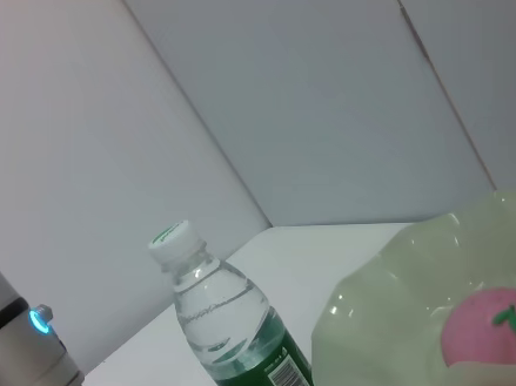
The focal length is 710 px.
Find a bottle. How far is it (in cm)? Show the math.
Position in the image: (242, 347)
Endpoints: (205, 370), (279, 317)
Size in pixels = sqrt((279 - 205)**2 + (370 - 317)**2) = 91 px
Real size ~ 5.9 cm
Depth = focal length * real size / size in pixels = 710 * 5.9 / 91 = 46.0 cm
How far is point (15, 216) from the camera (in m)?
0.850
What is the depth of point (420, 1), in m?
0.552
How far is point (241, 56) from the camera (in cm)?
77.2
